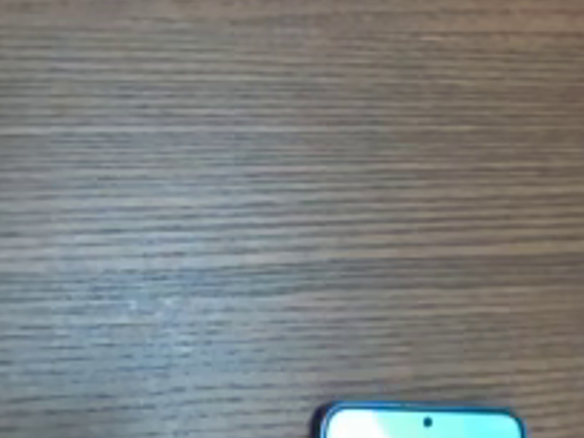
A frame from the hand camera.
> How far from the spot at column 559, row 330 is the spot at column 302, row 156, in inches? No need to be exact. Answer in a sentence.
The Euclidean distance from the spot at column 302, row 156 to the spot at column 559, row 330 measures 5 inches.
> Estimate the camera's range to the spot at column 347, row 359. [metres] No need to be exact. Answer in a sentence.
From where the picture was taken, the spot at column 347, row 359 is about 0.31 metres away.
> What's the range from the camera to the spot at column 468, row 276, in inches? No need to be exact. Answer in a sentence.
The spot at column 468, row 276 has a depth from the camera of 13 inches.
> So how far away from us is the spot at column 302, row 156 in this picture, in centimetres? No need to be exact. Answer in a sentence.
The range from the camera to the spot at column 302, row 156 is 32 centimetres.
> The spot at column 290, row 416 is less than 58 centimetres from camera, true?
Yes.
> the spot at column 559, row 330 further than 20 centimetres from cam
Yes.
